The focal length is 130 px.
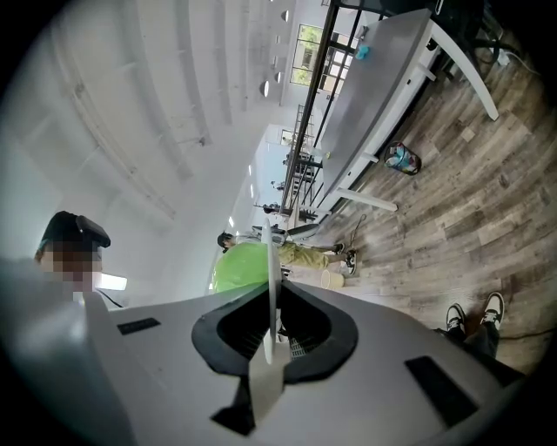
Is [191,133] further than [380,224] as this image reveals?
Yes

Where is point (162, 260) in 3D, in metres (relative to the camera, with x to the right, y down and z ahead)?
(-2.446, 0.800, 2.168)

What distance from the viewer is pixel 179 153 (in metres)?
2.314

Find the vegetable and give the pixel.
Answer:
[242,266]

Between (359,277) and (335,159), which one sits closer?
(335,159)

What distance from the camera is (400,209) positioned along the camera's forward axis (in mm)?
885

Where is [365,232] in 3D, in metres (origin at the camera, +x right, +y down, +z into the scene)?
(0.984, 0.116, 1.330)

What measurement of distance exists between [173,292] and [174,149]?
3.079 m

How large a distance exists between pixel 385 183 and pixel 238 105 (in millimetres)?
5338

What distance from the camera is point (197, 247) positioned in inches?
107.33

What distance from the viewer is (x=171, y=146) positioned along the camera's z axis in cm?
201.4

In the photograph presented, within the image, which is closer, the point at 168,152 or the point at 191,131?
the point at 168,152

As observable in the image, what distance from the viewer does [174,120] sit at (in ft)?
6.090

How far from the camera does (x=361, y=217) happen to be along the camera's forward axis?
145.2 centimetres

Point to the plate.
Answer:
(271, 260)

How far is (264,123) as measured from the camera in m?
4.639

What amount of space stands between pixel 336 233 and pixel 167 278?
349.7 centimetres

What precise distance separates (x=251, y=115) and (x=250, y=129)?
778 millimetres

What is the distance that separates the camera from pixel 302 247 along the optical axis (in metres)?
1.505
